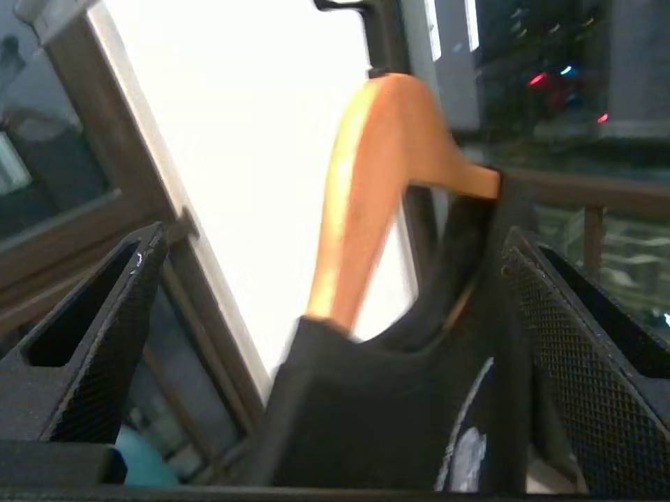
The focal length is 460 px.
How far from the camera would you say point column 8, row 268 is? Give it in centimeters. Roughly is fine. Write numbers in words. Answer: seventy-nine centimetres
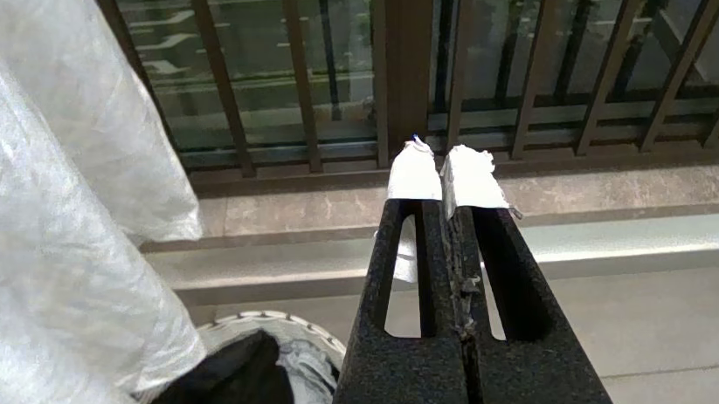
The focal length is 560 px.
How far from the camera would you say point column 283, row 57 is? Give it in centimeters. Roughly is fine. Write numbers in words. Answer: one hundred three centimetres
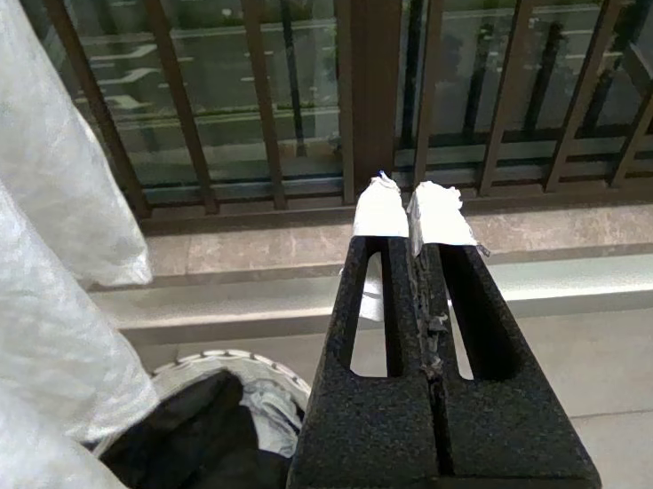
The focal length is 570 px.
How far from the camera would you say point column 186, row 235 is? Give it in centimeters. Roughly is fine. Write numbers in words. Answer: one hundred twelve centimetres
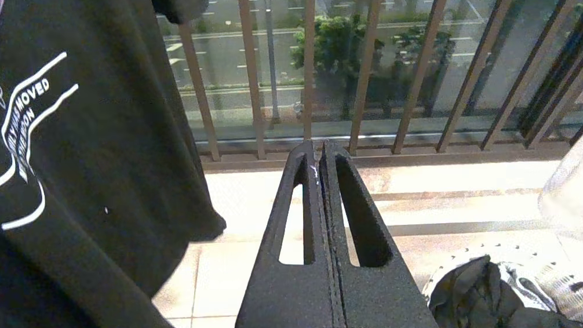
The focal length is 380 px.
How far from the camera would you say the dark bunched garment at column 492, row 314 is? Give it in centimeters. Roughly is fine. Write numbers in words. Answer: eighty-four centimetres
